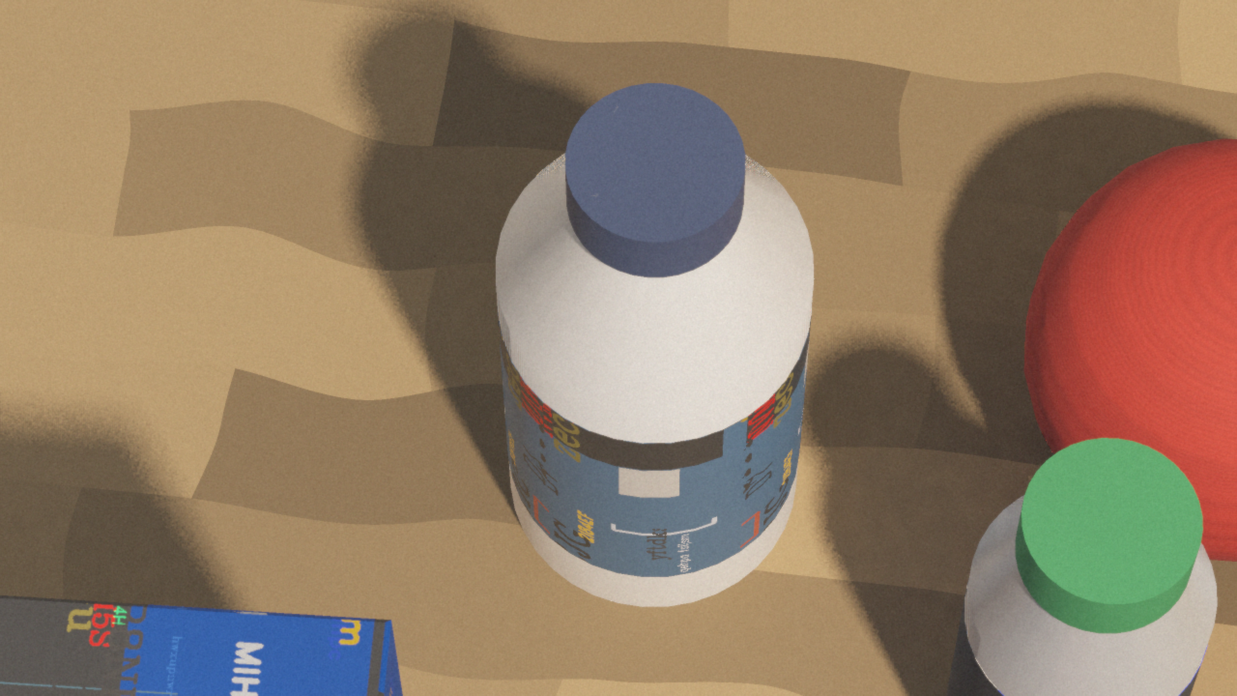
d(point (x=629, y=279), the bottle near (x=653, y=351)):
1.5 cm.
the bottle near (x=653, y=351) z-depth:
67.5 cm.
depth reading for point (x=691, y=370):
67.8 cm.
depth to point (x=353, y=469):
77.4 cm.
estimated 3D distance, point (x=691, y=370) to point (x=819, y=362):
10.9 cm.
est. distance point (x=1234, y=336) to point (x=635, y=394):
11.0 cm.
